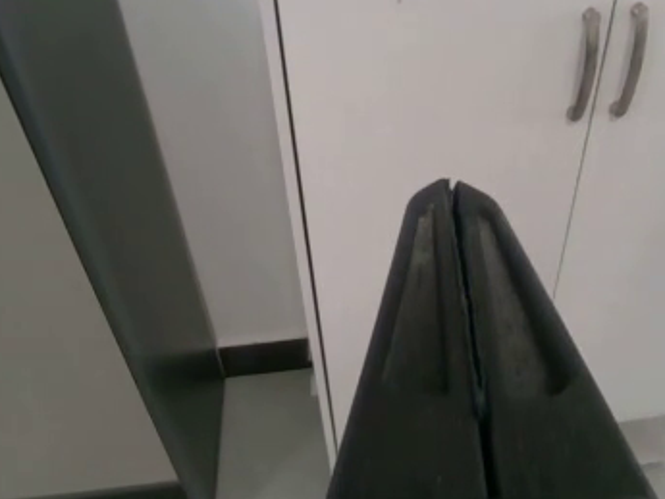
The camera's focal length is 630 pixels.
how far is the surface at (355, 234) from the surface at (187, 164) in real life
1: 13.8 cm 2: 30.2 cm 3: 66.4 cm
2

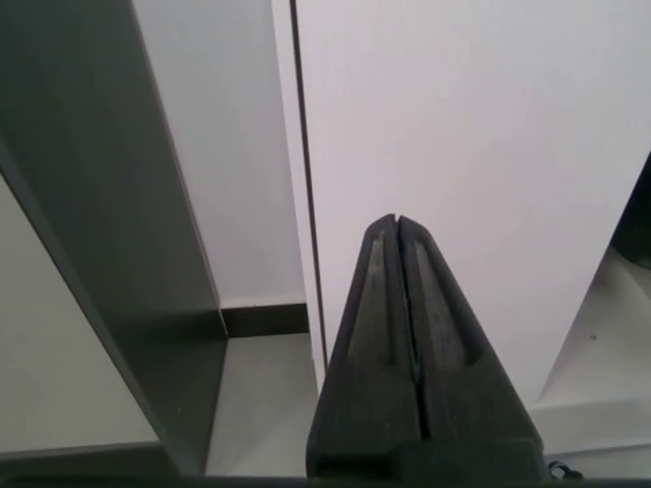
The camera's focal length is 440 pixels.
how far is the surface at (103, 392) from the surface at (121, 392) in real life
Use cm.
1.4 cm.

